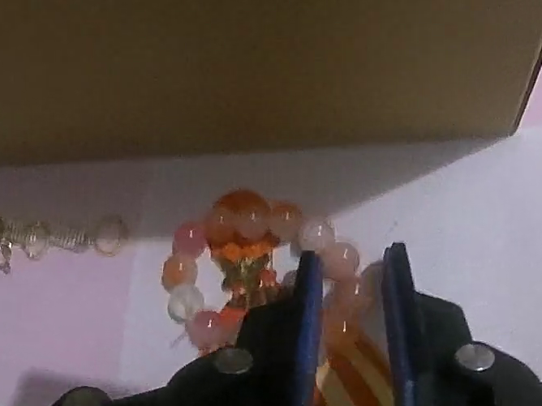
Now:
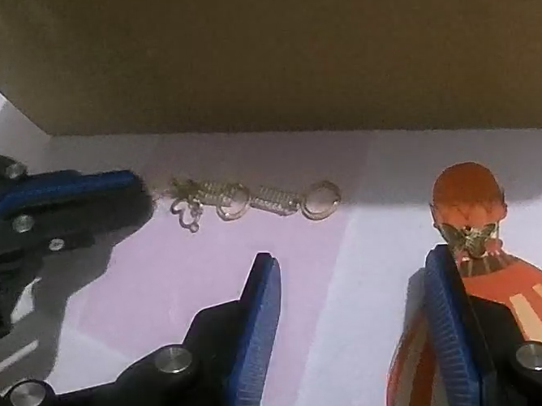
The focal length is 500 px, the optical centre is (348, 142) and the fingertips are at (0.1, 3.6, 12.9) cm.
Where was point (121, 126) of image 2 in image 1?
out of view
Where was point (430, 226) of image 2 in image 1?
[208, 259]
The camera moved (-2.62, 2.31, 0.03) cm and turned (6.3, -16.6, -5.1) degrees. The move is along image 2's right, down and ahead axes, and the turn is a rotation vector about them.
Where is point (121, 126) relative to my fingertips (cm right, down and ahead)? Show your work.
Same point in image 1: out of view, so can't triangulate
Estimated depth ≈ 20.2 cm
Right of the camera ≈ -9.9 cm
Down from the camera ≈ -0.7 cm
From the fingertips = (right, down, depth) - fingertips = (-9.9, -0.7, 20.2) - (0.1, 3.6, 12.9) = (-10.0, -4.3, 7.3) cm
Would closing now pinch that exact spot? no
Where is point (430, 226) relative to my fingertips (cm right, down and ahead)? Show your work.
Same point in image 1: (208, 259)
Lens distortion: too large to triangulate
Estimated depth ≈ 13.9 cm
Right of the camera = (x - centre x) × depth / focal length = (430 - 348) × 13.9 / 500 = 2.3 cm
Down from the camera = (y - centre y) × depth / focal length = (226 - 142) × 13.9 / 500 = 2.3 cm
From the fingertips = (right, down, depth) - fingertips = (2.3, 2.3, 13.9) - (0.1, 3.6, 12.9) = (2.2, -1.3, 1.0) cm
Would closing now pinch that exact spot? maybe
